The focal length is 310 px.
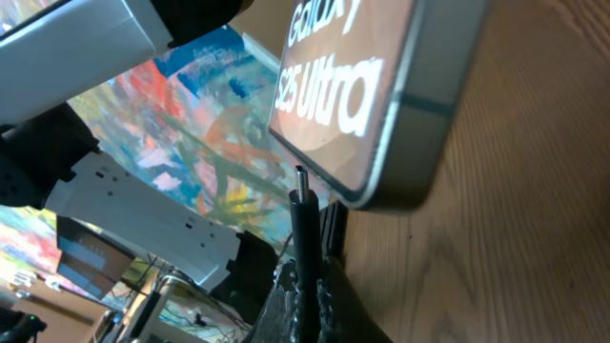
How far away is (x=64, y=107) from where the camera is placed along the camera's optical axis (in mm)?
310

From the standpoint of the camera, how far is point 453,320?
29.1cm

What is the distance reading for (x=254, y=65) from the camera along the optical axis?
0.836 metres

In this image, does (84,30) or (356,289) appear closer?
(84,30)

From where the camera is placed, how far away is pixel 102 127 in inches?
44.37

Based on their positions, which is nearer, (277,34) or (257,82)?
(277,34)

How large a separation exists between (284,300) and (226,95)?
916mm

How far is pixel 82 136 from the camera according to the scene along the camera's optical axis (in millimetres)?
317

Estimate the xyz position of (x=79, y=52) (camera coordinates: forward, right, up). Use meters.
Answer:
(0.216, -0.157, 0.083)

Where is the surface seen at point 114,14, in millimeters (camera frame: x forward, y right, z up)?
(199, -121, 101)

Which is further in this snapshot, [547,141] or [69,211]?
[547,141]

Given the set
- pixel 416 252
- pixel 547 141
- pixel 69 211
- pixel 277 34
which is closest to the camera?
pixel 69 211

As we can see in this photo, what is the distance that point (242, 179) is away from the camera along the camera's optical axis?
117.4 centimetres

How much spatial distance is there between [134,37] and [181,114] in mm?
855

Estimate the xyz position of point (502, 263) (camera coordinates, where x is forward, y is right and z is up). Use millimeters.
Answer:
(284, 186, -86)

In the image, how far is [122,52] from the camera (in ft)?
0.711

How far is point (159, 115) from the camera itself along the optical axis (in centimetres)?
103.4

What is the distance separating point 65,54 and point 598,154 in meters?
0.440

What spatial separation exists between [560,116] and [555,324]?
21.2 centimetres

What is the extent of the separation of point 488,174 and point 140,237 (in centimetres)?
39.1

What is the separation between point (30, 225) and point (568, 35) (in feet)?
9.031

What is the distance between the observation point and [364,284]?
1.359ft

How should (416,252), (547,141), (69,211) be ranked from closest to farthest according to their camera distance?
(69,211) → (547,141) → (416,252)
